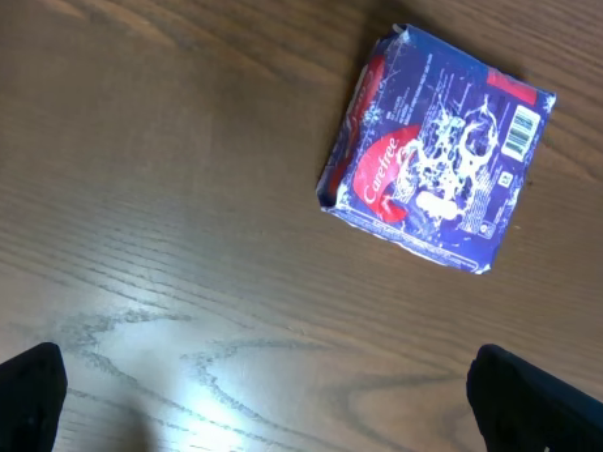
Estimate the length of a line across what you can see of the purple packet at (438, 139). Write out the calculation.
True size ≈ 12.5 cm
Endpoints: (397, 243), (471, 58)
Apparent size = √((471 − 397)² + (243 − 58)²) = 199 px
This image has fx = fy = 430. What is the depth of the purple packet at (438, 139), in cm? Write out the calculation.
Depth = focal length × true size / apparent size = 430 × 12.5 / 199 = 27.0 cm
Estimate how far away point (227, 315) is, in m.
0.316
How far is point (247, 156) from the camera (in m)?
0.306
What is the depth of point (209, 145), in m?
0.302
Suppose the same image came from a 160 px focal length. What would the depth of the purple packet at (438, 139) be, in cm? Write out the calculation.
Depth = focal length × true size / apparent size = 160 × 12.5 / 199 = 10.1 cm
